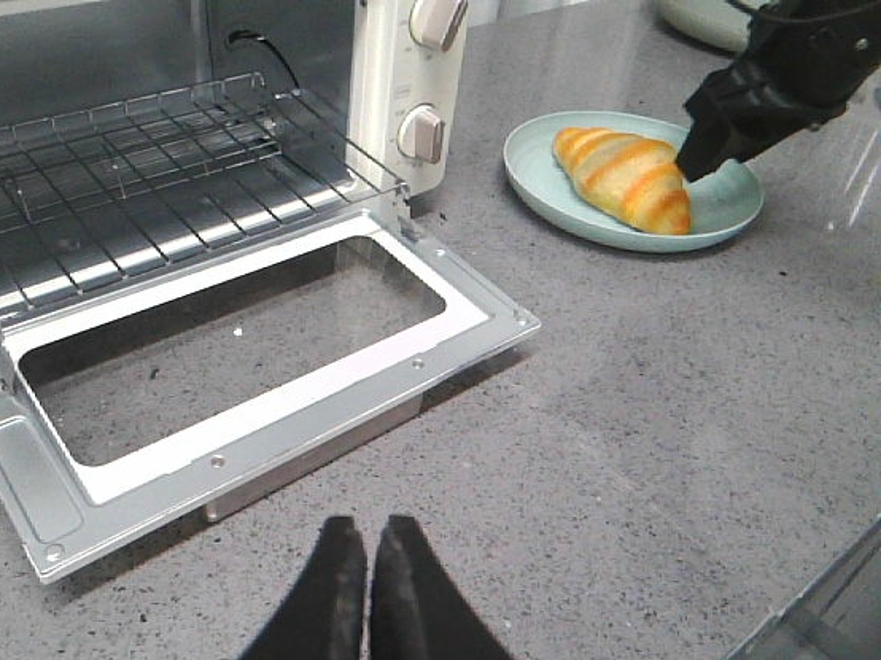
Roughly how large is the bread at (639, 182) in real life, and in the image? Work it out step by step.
Real size ~ 10.1 cm
Edges: (561, 165), (685, 193)
Size in the image = sqrt((685 - 561)**2 + (193 - 165)**2) = 127 px
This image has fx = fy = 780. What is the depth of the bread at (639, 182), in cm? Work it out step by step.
Depth = focal length * real size / size in the image = 780 * 10.1 / 127 = 62.0 cm
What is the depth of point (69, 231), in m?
0.465
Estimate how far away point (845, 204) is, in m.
0.643
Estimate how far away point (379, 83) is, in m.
0.481
